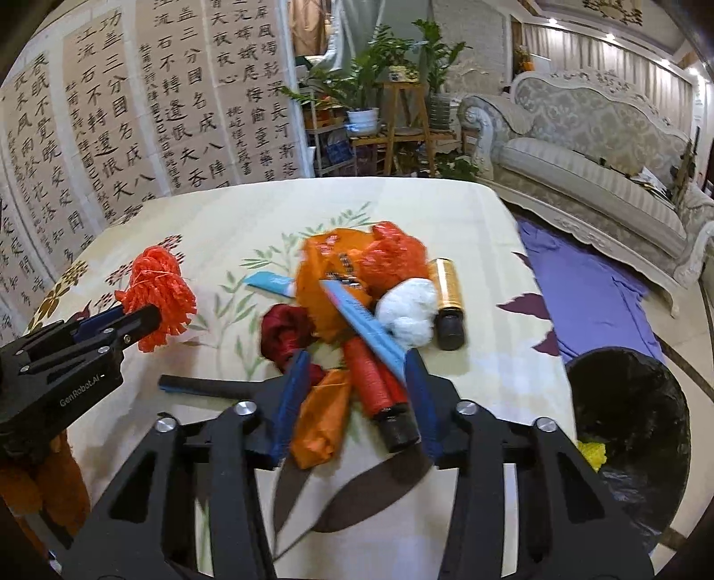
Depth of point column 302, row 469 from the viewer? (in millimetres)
About 124 millimeters.

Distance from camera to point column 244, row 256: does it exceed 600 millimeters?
No.

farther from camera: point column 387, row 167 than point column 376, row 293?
Yes.

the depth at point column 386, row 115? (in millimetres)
About 1199 millimeters.

